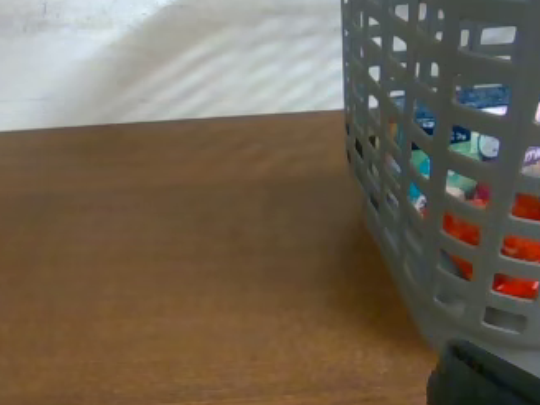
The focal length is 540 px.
What's the camera depth reading for the spot at <379, 343>?
[A] 33.9 centimetres
[B] 72.2 centimetres
[C] 153.7 centimetres
[D] 15.9 centimetres
-> [A]
Depth of the spot at <193, 394> from the viewer?
[A] 57.1 centimetres
[B] 29.8 centimetres
-> [B]
camera-to-spot at <211, 195> minus camera-to-spot at <320, 290>?
[A] 10.3 centimetres
[B] 21.0 centimetres
-> [A]
Quick one: depth of the spot at <45, 144>?
[A] 56.9 centimetres
[B] 31.6 centimetres
-> [A]
Please compute the straight-line distance between the spot at <145, 140> and the spot at <410, 48>.
[A] 16.5 centimetres
[B] 79.3 centimetres
[C] 36.2 centimetres
[D] 174.1 centimetres
-> [C]
Give me the depth of the spot at <410, 48>.
[A] 27.5 centimetres
[B] 3.4 centimetres
[C] 13.7 centimetres
[D] 6.8 centimetres
-> [A]
From this vantage point, how far off is the spot at <145, 140>?
[A] 223.8 centimetres
[B] 113.3 centimetres
[C] 57.3 centimetres
[D] 29.0 centimetres
-> [C]
